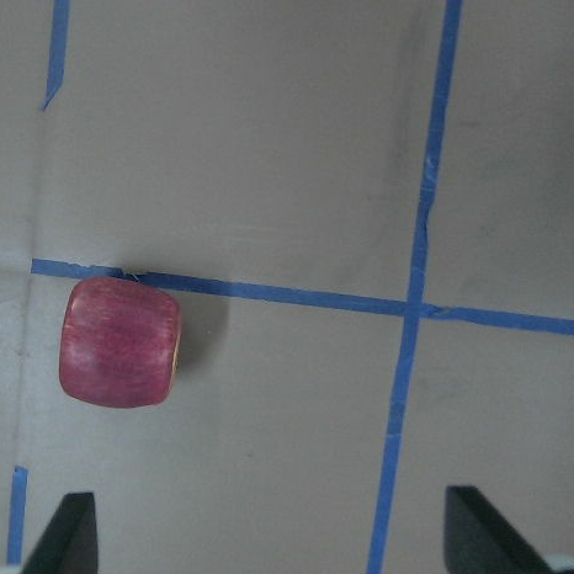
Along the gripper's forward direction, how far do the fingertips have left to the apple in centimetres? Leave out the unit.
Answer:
15.5
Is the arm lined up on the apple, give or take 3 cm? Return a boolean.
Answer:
false
